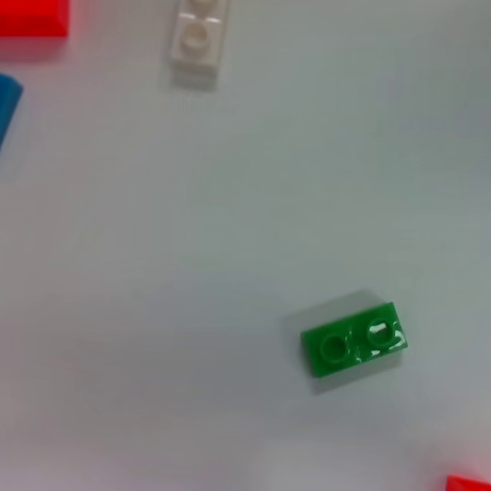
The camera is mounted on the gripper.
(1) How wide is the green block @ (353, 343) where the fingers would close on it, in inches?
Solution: Roughly 0.6 in
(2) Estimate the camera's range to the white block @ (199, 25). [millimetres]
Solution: Roughly 220 mm
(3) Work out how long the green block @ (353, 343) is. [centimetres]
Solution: Roughly 3.3 cm
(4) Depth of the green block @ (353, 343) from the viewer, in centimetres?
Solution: Roughly 21.0 cm
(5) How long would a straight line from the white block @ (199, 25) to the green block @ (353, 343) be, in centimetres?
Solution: Roughly 11.8 cm
